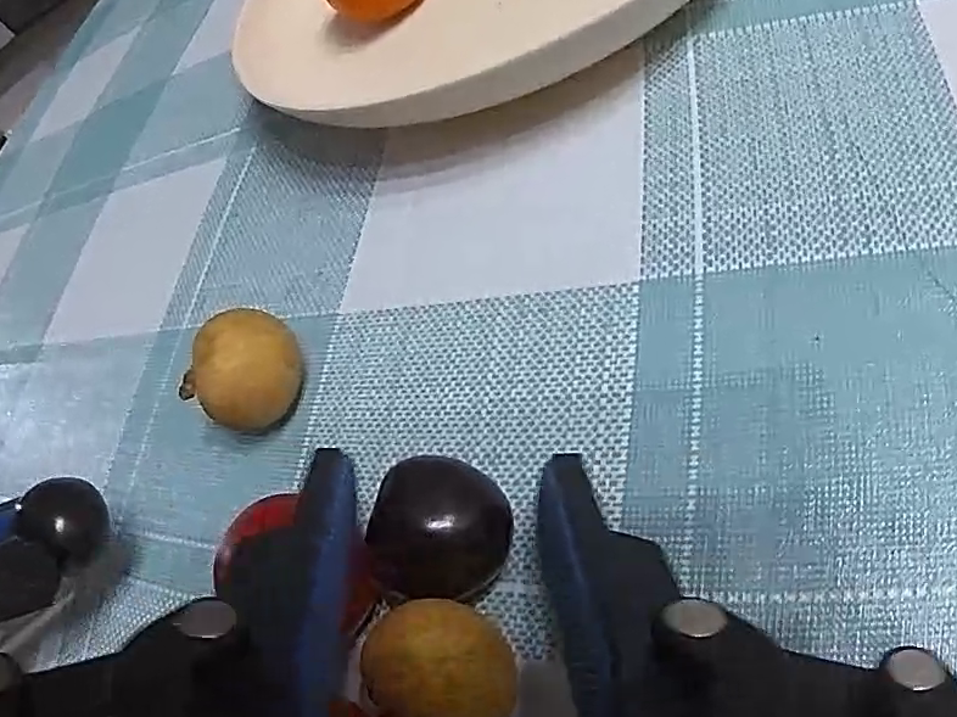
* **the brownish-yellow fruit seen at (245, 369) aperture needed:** 2.9 cm.
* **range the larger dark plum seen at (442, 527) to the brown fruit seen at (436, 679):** 2.7 cm.
